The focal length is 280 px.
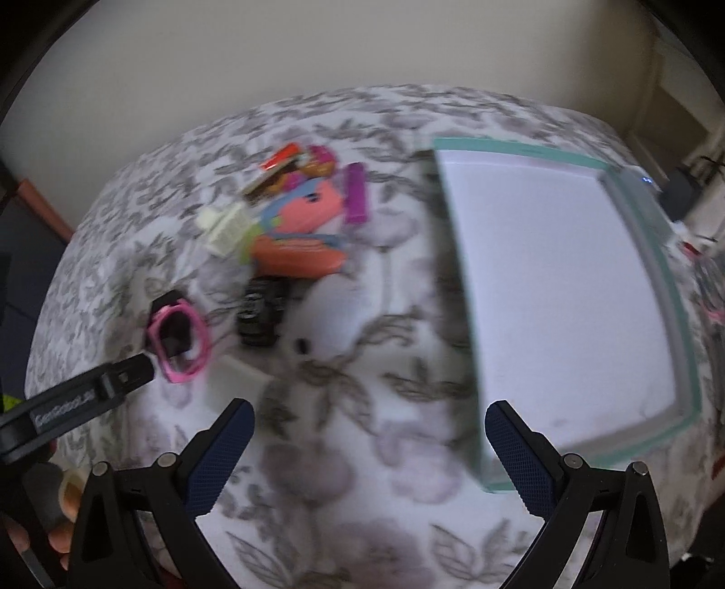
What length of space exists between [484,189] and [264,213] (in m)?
0.201

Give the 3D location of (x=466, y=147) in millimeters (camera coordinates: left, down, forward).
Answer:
(-99, -173, 228)

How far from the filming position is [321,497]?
15.2 centimetres

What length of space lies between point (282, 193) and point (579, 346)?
0.291 m

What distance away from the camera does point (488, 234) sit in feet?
0.677

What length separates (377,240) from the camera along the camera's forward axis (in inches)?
8.69

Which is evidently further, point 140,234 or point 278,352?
point 140,234

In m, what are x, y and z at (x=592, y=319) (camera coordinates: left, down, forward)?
(-0.176, 0.000, 0.166)

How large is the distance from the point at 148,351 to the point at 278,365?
12.6 centimetres

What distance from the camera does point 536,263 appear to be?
0.625 ft

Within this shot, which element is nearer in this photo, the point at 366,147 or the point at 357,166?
the point at 357,166

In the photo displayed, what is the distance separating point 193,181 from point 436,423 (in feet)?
1.406

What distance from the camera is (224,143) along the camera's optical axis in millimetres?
347

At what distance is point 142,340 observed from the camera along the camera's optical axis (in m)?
0.220

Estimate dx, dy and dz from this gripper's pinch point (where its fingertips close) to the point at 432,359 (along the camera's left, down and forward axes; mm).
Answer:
(-42, -10, 50)

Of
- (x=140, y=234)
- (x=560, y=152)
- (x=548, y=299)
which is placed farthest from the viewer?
(x=140, y=234)

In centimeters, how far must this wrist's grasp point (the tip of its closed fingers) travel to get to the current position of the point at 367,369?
5.4

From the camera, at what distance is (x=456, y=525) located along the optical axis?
13.4 centimetres

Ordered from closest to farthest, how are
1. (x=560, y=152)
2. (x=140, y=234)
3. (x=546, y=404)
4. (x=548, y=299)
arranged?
1. (x=546, y=404)
2. (x=548, y=299)
3. (x=560, y=152)
4. (x=140, y=234)

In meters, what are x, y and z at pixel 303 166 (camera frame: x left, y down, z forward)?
(0.062, -0.147, 0.236)

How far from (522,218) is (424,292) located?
0.119 metres

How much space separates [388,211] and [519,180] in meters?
0.142

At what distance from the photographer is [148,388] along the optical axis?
19.8 centimetres

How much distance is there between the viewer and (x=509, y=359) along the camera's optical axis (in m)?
0.168

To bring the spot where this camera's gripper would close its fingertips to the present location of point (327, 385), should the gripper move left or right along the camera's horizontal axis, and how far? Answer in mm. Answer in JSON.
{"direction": "left", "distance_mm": 28}

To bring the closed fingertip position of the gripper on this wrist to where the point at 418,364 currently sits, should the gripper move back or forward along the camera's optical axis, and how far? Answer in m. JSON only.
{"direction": "forward", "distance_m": 0.050}

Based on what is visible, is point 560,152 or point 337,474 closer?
point 337,474
